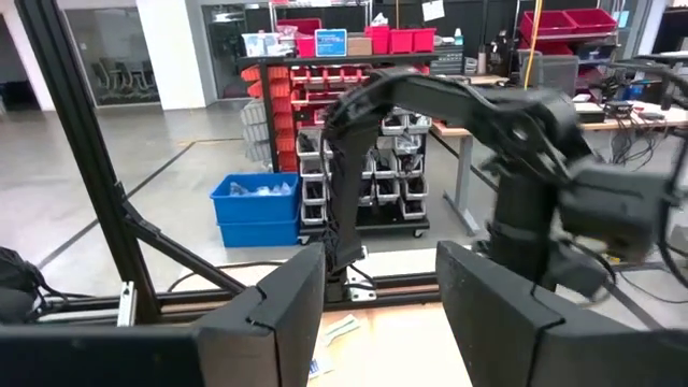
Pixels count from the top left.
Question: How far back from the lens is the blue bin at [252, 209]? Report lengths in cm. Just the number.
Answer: 234.6

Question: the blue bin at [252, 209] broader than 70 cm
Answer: no

